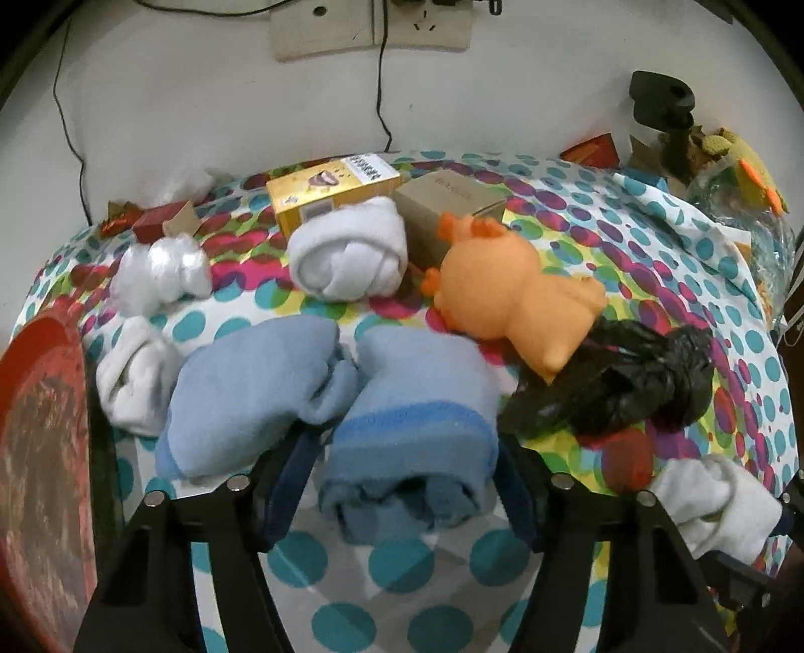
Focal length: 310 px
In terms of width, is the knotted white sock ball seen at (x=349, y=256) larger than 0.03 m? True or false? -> True
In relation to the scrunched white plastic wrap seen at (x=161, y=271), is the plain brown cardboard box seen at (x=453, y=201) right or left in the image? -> right
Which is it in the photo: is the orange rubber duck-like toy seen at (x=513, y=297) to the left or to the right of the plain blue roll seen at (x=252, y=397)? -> right
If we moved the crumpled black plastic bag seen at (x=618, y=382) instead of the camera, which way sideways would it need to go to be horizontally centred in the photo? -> left
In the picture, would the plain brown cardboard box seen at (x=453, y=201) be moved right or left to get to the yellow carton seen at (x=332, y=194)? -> left
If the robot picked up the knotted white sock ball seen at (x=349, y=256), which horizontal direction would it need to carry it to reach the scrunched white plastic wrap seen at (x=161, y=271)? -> left
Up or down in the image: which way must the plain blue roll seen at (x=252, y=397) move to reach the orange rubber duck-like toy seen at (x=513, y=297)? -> up
